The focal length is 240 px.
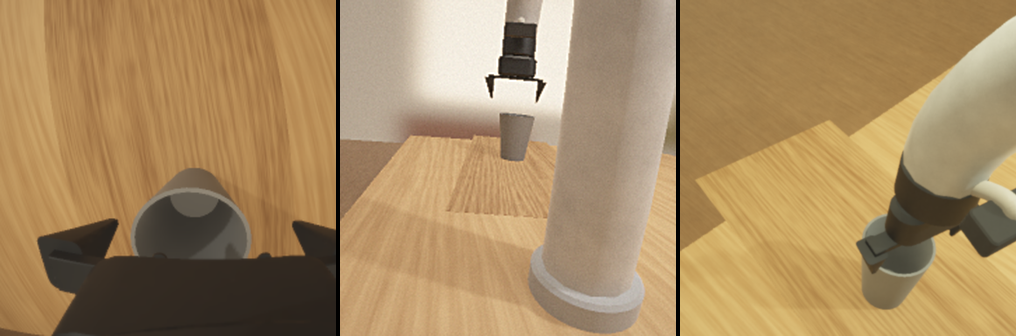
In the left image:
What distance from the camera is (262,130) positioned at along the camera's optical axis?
24.2cm

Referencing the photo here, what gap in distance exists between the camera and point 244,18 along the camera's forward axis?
0.706 ft

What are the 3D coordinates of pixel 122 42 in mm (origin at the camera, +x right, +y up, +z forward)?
(-53, 136, 239)

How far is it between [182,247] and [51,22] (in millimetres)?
300

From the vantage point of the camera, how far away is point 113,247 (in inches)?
11.83

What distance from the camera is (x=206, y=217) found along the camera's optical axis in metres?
0.262

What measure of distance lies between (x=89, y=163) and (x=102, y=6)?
0.183 m

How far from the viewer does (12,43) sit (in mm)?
256

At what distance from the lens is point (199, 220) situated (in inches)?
10.35

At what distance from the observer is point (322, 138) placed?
0.234 meters

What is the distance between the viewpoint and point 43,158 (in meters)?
0.285

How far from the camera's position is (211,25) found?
22.2 cm

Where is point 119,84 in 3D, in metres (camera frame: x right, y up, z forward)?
(-0.054, 0.089, 0.251)

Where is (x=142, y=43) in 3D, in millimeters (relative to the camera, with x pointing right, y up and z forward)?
(-30, 132, 237)
